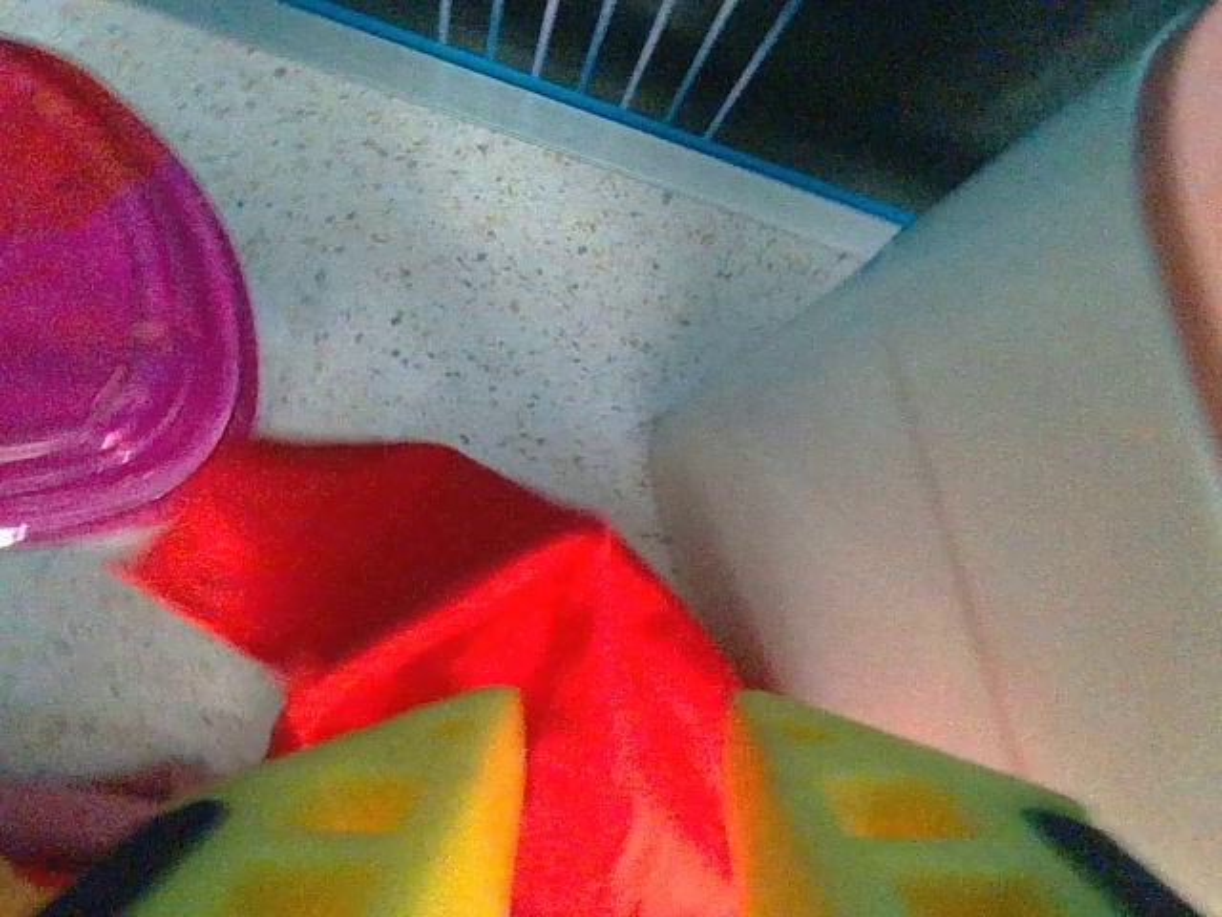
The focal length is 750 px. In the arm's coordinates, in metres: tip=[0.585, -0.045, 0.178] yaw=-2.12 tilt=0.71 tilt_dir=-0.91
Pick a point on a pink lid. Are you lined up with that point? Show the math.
Pink lid: at (96, 344)
Going straight down, the gripper lands at: (484, 646)
Error right in the image ~ -0.085 m
Error up in the image ~ 0.062 m
Image right, in the arm's axes = (cos(yaw), sin(yaw)) = (cos(-2.12), sin(-2.12)) = (-0.522, -0.853)
Image up, in the arm's axes = (-sin(yaw), cos(yaw)) = (0.853, -0.522)
Move = error right * image right + error up * image up = -0.085 * (-0.522, -0.853) + 0.062 * (0.853, -0.522) = (0.097, 0.040) m
Goal = tip + move = (0.585, -0.045) + (0.097, 0.040) = (0.682, -0.005) m
Distance to move = sqrt(0.097**2 + 0.040**2) = 0.105 m
Lined up (within 0.02 m)? 0.105 >= 0.02, so no
